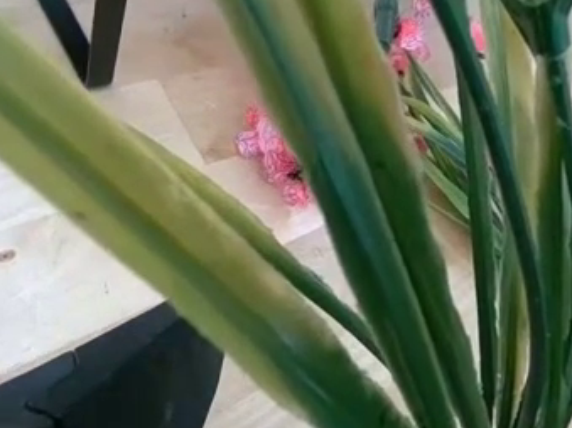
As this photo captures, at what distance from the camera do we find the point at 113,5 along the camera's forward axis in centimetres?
19.9

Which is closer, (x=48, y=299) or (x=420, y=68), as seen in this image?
(x=48, y=299)

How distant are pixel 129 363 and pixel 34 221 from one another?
15.5 cm

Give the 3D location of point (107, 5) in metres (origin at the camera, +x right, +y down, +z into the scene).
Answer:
(-0.061, -0.073, 0.198)

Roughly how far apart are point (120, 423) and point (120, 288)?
0.14 m

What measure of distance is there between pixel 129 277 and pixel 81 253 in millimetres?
19

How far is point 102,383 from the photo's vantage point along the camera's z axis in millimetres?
70

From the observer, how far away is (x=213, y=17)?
0.28 metres

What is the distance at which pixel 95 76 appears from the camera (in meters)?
0.24

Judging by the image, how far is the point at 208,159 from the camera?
25.0 cm

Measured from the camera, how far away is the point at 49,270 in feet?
0.68

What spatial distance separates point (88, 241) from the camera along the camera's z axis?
217 millimetres

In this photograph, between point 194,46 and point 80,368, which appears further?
point 194,46

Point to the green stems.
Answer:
(501,260)

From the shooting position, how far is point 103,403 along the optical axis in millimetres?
71

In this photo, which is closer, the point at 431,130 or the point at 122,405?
the point at 122,405

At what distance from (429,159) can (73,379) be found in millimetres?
243

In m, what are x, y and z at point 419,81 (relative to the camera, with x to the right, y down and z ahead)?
(0.073, -0.073, 0.292)
